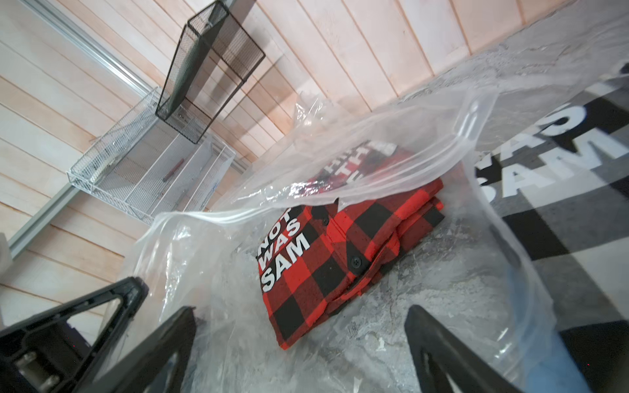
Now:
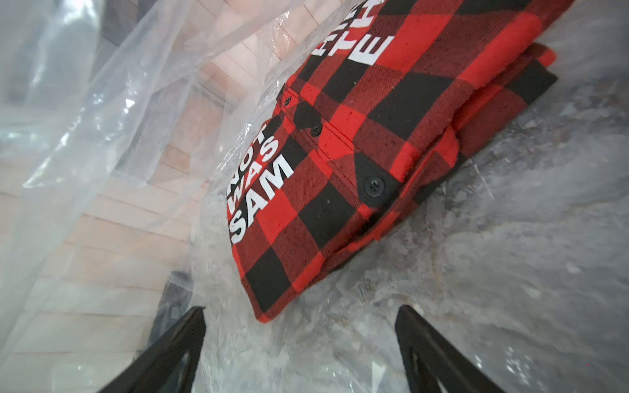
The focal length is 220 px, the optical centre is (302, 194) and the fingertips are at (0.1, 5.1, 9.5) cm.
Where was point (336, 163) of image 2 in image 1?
[336, 245]
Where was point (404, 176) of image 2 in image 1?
[371, 258]
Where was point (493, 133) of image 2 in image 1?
[419, 238]
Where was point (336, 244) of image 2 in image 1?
[334, 295]
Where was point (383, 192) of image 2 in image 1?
[360, 266]
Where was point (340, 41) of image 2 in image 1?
[342, 167]
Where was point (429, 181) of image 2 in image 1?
[385, 262]
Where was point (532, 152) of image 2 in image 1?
[438, 251]
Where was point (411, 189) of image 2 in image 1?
[375, 265]
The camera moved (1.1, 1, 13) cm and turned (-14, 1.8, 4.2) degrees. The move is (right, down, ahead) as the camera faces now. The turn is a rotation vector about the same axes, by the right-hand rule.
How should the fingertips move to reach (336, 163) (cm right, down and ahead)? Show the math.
Match in image 1: (336, 245)
Lens distortion: small, but non-square pixels can throw off triangulation
Depth ≈ 17.0 cm
Right of the camera ≈ 2.6 cm
Down from the camera ≈ -2.2 cm
Offset = (right, down, depth) - fingertips = (2.6, -2.2, 17.0) - (0.1, 5.1, 9.5) = (2.5, -7.3, 7.5) cm
Would closing now pinch that exact spot? no
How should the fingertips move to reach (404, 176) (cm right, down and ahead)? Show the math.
Match in image 1: (371, 258)
Lens distortion: small
With the camera's turn undone = (371, 258) rotated by (14, -1.8, -4.2) degrees = (363, 198)
Shift in x = 363 - 404 = -41 px
Pixels from centre = 363 - 302 = 61 px
Depth = (focal length × move right - pixels from centre × move ahead) / shift = (220 × 1.1 - 61 × 13) / (-41) = (242 - 793) / (-41) = -551 / (-41) = 13.4 cm
Right of the camera = (x - centre x) × depth / focal length = (404 - 302) × 13.4 / 220 = 6.2 cm
Down from the camera = (y - centre y) × depth / focal length = (176 - 194) × 13.4 / 220 = -1.1 cm
Offset = (right, down, depth) - fingertips = (6.2, -1.1, 13.4) - (0.1, 5.1, 9.5) = (6.1, -6.2, 3.9) cm
Would closing now pinch that exact spot? no
